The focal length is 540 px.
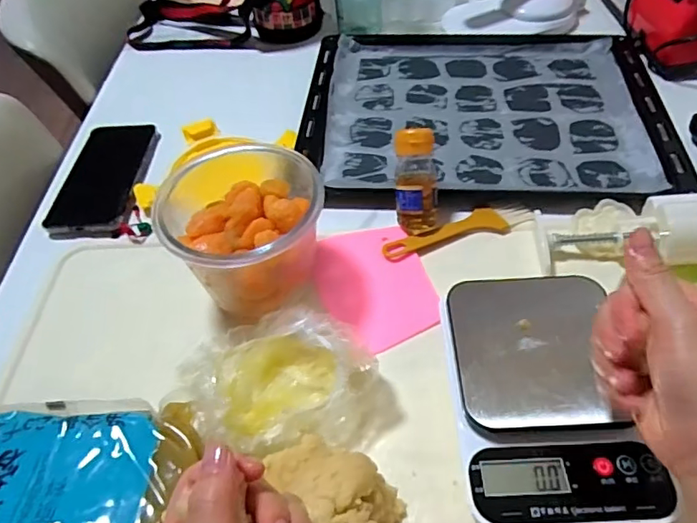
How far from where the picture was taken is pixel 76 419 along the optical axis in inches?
14.07

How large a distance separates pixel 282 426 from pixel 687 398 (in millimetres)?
244

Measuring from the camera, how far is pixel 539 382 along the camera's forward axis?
14.37 inches

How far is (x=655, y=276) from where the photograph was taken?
0.28 m

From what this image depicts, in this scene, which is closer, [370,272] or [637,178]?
[370,272]

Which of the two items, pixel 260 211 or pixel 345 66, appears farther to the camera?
pixel 345 66

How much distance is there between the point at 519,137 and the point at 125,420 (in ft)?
1.54

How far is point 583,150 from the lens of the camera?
561mm

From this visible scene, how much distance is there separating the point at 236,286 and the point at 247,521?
19.9 cm

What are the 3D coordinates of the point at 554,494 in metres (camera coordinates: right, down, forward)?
(0.129, 0.145, 0.333)

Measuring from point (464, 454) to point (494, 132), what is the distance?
371mm

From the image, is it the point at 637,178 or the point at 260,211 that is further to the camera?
the point at 637,178

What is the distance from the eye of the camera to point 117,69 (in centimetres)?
71.2

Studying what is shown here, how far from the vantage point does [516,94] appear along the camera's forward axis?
630 mm

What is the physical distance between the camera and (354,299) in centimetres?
45.6

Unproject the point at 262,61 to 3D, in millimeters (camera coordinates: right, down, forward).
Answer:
(-118, -276, 740)

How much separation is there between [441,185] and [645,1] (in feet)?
1.27

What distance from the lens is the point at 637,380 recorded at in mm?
289

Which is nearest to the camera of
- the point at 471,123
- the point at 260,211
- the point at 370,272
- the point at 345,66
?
the point at 260,211

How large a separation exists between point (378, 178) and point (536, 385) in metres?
0.28

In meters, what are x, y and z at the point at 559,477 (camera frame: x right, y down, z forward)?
(0.134, 0.137, 0.339)

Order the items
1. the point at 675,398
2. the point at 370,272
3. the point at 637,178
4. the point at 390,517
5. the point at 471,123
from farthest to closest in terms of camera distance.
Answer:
the point at 471,123
the point at 637,178
the point at 370,272
the point at 390,517
the point at 675,398

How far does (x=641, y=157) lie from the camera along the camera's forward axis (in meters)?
0.54
